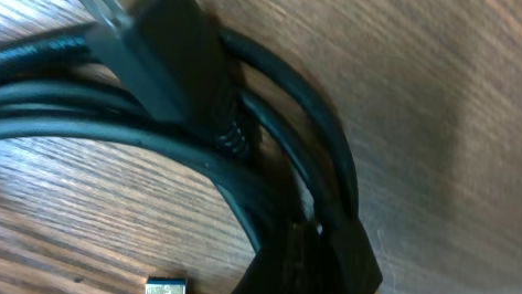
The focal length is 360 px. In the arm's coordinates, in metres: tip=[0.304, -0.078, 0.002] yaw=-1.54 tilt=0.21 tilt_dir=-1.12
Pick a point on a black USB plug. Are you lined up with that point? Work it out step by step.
Black USB plug: at (167, 59)
Going straight down, the gripper lands at: (287, 210)
Error right in the picture ≈ -0.025 m
Error up in the picture ≈ 0.052 m
Picture right, in the arm's axes = (cos(yaw), sin(yaw)) = (cos(-1.54), sin(-1.54)) = (0.031, -1.000)
Picture up, in the arm's axes = (-sin(yaw), cos(yaw)) = (1.000, 0.031)
Move = error right × picture right + error up × picture up = -0.025 × (0.031, -1.000) + 0.052 × (1.000, 0.031) = (0.051, 0.027) m
Goal = tip + move = (0.304, -0.078) + (0.051, 0.027) = (0.355, -0.051) m
Distance to move = √(0.051² + 0.027²) = 0.058 m
Lined up (within 0.02 m)? 0.058 ≥ 0.02, so no
